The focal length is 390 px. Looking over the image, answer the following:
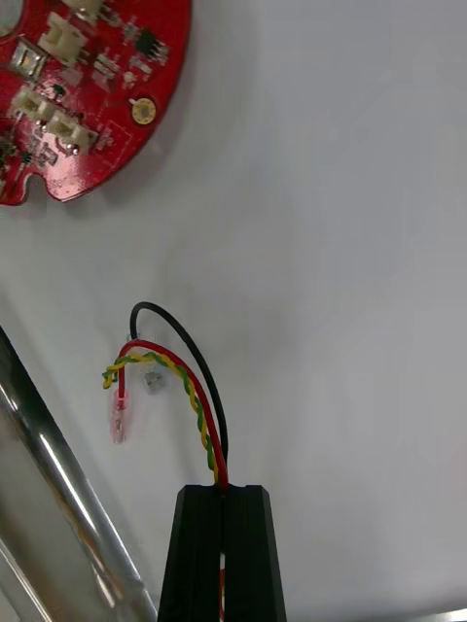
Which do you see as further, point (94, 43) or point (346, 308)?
point (346, 308)

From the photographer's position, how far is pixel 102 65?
0.305 feet

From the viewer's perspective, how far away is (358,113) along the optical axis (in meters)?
0.10

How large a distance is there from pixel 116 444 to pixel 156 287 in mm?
64

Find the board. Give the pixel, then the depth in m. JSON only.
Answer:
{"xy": [86, 89], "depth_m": 0.095}

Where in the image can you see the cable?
(194, 398)

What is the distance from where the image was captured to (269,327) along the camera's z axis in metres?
0.12

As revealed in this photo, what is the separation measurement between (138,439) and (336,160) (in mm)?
116

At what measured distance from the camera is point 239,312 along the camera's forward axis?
124 mm

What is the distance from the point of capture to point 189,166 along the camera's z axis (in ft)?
0.36

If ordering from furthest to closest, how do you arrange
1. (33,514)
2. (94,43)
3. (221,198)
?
(33,514)
(221,198)
(94,43)

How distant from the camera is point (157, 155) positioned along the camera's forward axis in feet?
0.36

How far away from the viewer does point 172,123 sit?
4.26 inches

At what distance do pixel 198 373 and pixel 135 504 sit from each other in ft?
0.21

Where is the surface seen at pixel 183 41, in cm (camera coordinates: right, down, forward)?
(-1.0, -6.3, 8.9)

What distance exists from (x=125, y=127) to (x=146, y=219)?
2.8 centimetres

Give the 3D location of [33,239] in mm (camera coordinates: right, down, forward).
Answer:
(-61, -23, 122)

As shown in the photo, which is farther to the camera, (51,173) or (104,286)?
(104,286)

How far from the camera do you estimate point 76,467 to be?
14.8 centimetres
